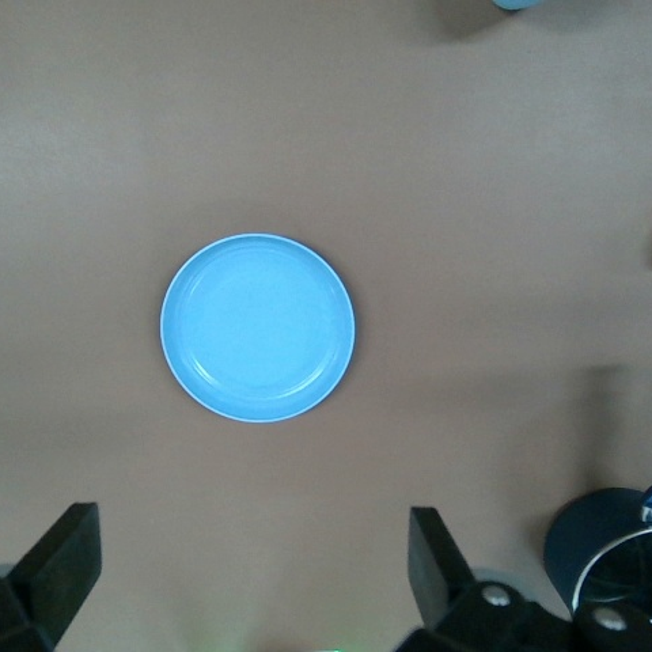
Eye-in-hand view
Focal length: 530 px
<question>Measured only along the gripper's pointing direction, how far away from the fingertips is the blue plate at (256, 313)? Measure in inches.</question>
<answer>15.6 inches</answer>
<question>To aim at the blue plate, where should the TCP go, across and up or down? Measure in inches.</question>
<answer>1.0 inches to the left, 1.2 inches up</answer>
